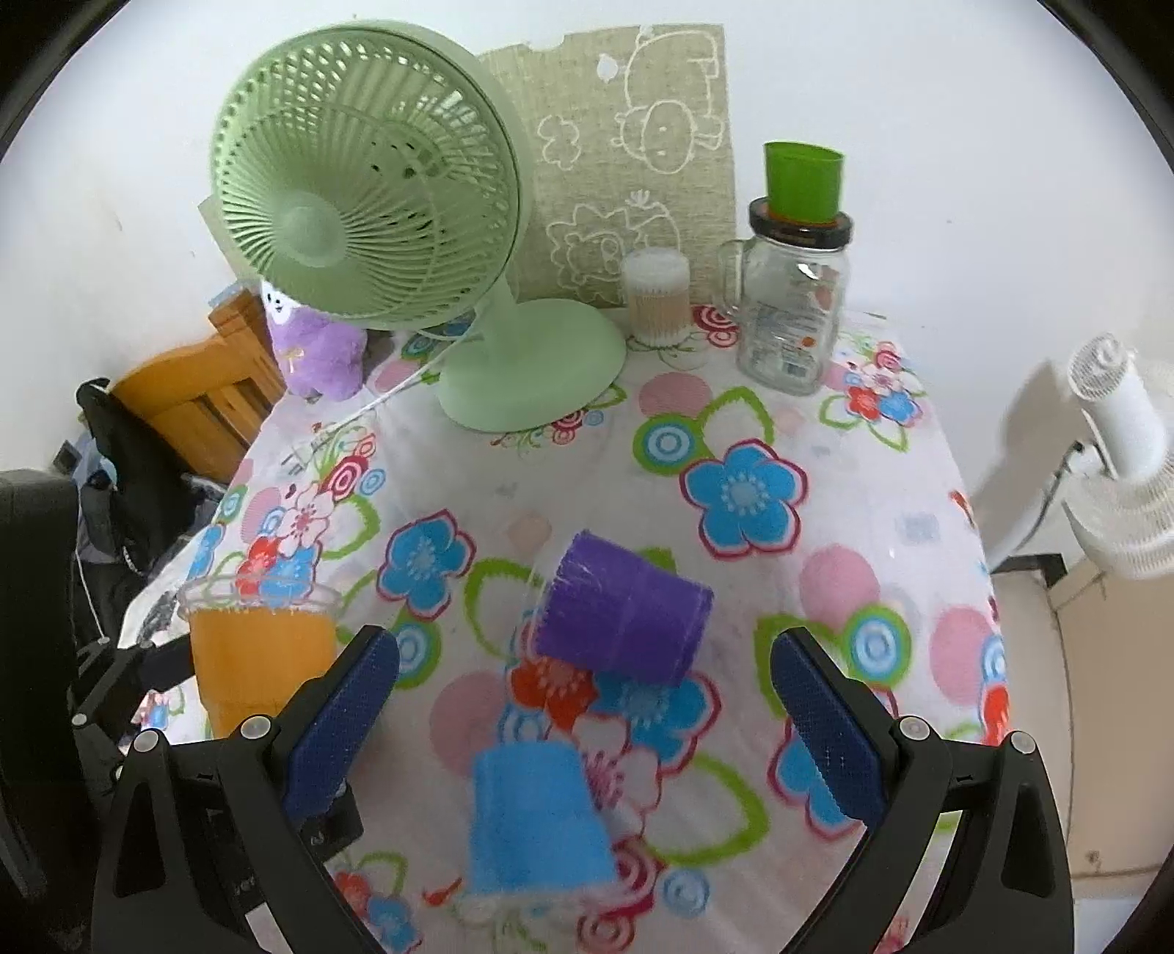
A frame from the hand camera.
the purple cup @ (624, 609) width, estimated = 2.8 in
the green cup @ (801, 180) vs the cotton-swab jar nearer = The green cup
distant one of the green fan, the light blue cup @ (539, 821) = The green fan
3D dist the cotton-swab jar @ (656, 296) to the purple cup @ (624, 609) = 10.3 in
